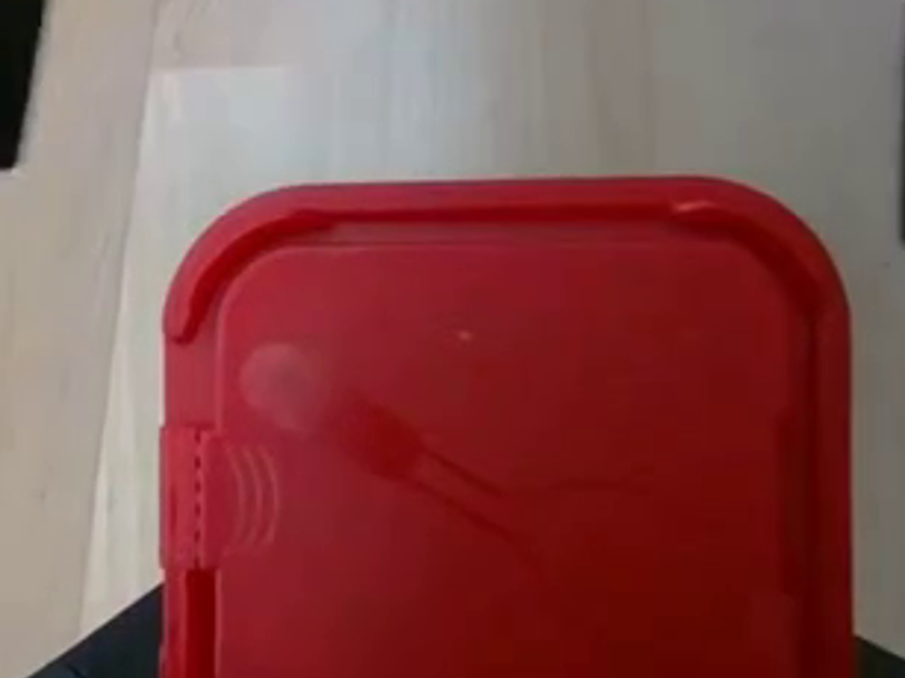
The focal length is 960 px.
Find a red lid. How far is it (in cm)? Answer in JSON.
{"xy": [502, 502], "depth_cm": 6.2}
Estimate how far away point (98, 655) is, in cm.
7.6
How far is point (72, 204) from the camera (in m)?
0.169
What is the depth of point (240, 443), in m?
0.064
